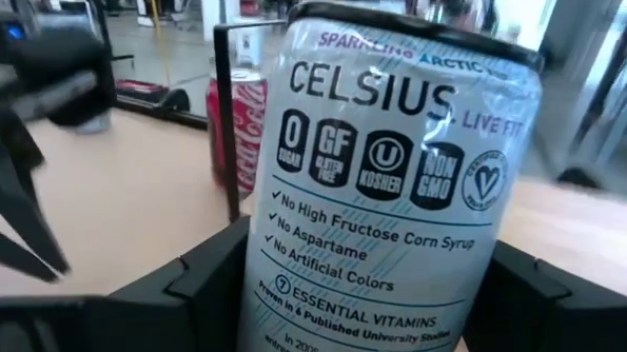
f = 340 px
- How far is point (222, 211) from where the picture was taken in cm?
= 36.9
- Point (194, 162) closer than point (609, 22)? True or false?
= True.
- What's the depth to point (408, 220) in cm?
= 6.2
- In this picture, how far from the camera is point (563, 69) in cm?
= 337.7
